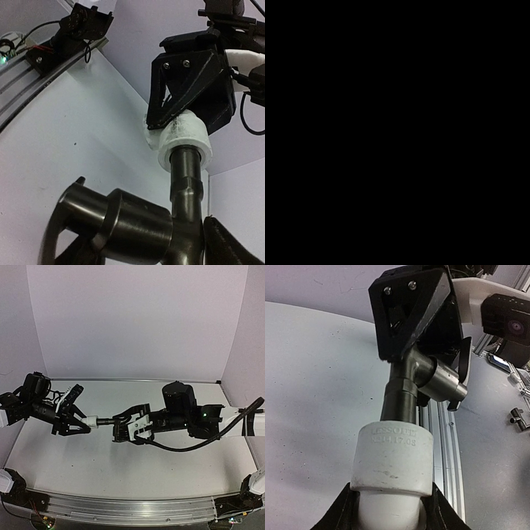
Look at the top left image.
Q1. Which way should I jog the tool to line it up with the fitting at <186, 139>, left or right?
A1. Right.

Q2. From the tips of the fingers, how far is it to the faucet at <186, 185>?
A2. 1.1 in.

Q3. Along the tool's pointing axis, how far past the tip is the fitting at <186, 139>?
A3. 1.7 in.

